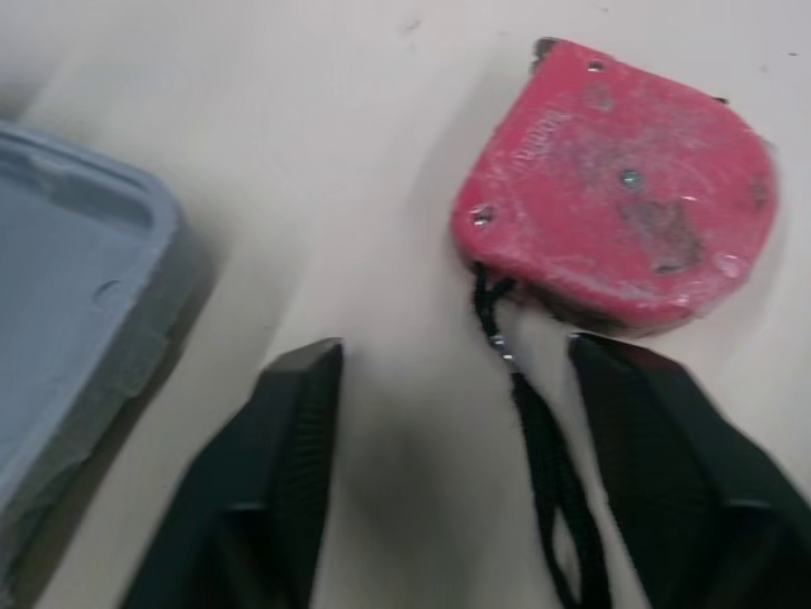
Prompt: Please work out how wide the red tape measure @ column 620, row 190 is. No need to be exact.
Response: Approximately 6 centimetres

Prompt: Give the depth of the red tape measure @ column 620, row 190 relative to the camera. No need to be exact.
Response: Approximately 10 centimetres

